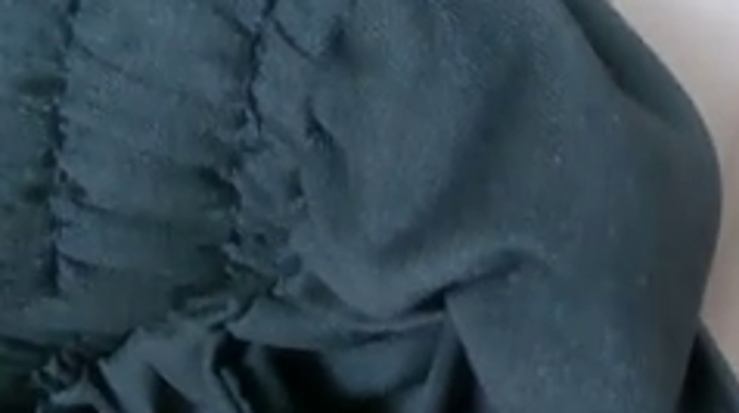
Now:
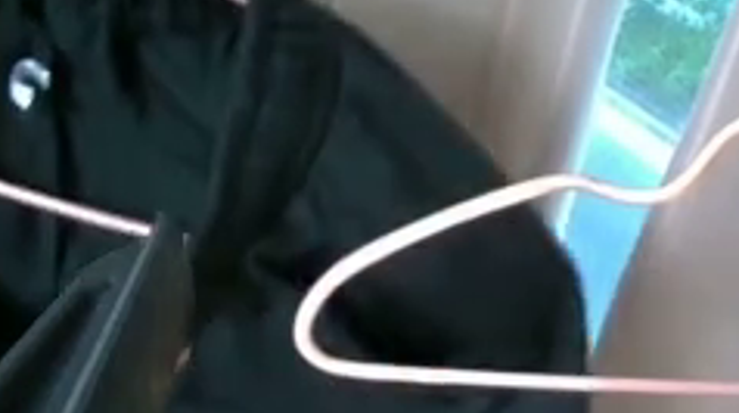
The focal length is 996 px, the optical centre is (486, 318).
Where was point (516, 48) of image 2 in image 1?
out of view
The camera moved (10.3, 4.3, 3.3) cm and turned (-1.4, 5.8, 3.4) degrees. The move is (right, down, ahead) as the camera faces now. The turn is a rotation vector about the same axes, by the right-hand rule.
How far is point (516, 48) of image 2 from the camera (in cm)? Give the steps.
Match in image 1: out of view, so can't triangulate
Depth by eye ~ 71.5 cm
